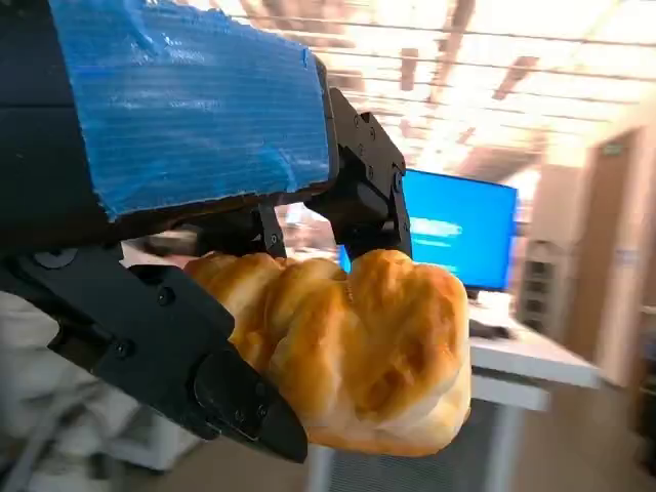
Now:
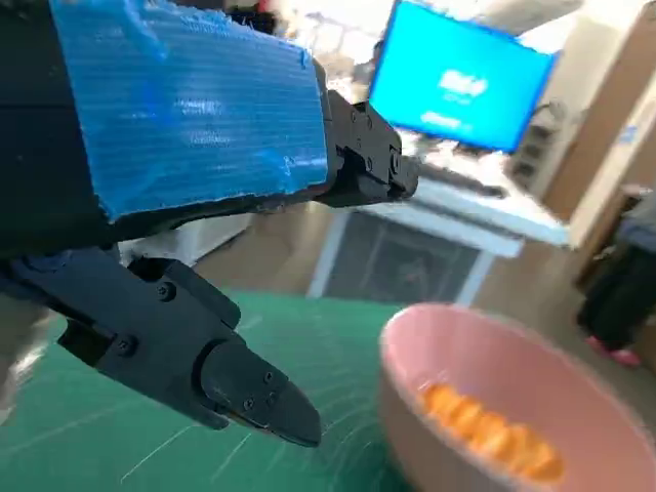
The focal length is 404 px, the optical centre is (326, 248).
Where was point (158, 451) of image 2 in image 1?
out of view
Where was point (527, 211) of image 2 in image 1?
[540, 351]
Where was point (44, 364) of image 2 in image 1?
out of view
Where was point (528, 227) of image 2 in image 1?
[546, 369]
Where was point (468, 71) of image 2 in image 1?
[441, 216]
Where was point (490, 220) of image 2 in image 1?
[499, 368]
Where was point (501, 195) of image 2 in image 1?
[507, 336]
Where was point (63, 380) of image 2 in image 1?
out of view
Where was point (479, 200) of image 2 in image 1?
[483, 343]
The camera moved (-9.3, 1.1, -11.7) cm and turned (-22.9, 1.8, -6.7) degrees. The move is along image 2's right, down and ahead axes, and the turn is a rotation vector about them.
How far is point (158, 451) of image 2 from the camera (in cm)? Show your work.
In image 1: out of view, so can't triangulate
Estimated depth ≈ 26.5 cm
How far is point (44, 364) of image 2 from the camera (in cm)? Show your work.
In image 1: out of view, so can't triangulate
Estimated depth ≈ 29.9 cm
